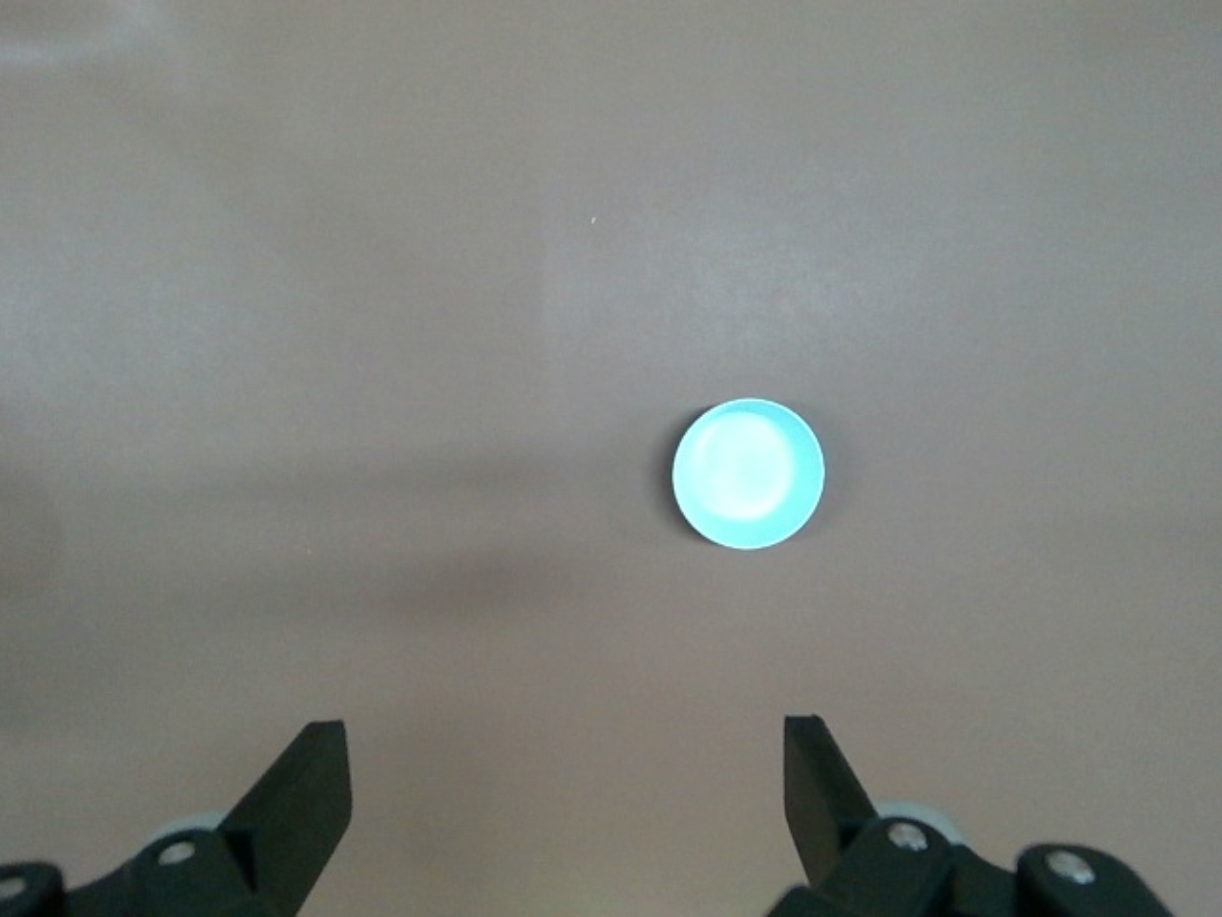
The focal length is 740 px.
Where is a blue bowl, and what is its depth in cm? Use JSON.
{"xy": [747, 474], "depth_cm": 62.4}
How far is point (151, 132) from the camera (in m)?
0.599
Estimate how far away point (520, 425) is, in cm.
62.8
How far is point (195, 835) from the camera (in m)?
0.106
